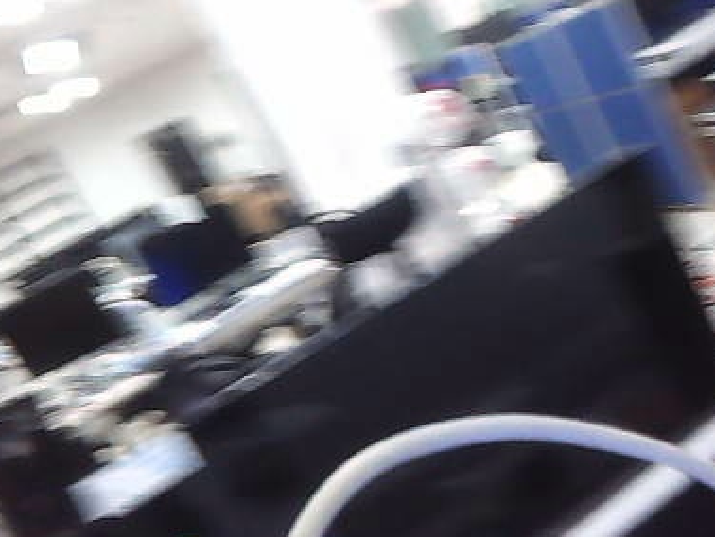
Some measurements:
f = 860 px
Tell me the distance from the viewpoint to the spot at x=347, y=91. 4.25 meters, roughly.
Tell me the distance from the viewpoint to the spot at x=89, y=333. 2.56 meters, roughly.
Tell me the distance from the viewpoint to the spot at x=611, y=14. 3.48 meters, roughly.
Tell me the distance from the viewpoint to the spot at x=538, y=261. 0.82 meters, roughly.
Tell me the distance from the viewpoint to the spot at x=226, y=227. 3.03 meters, roughly.
